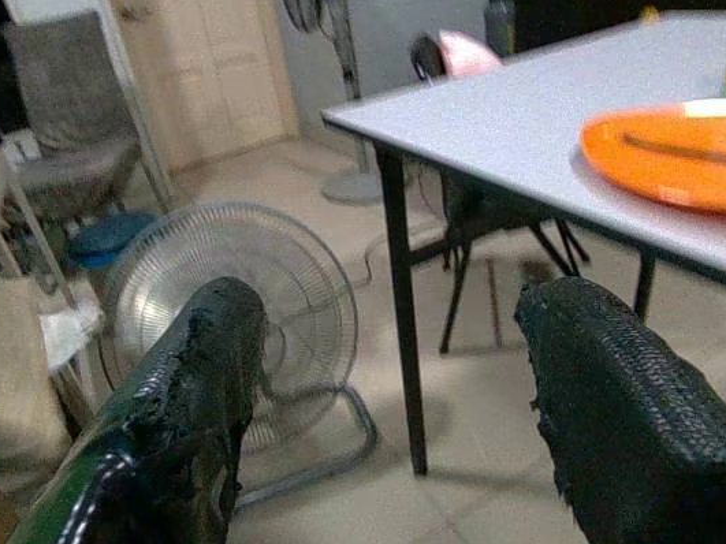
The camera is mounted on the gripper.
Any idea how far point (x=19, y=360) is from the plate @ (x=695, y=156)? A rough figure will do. 58 centimetres
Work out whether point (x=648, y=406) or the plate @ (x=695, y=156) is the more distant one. The plate @ (x=695, y=156)
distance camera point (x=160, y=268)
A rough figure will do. 93 centimetres
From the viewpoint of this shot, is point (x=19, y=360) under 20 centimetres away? No
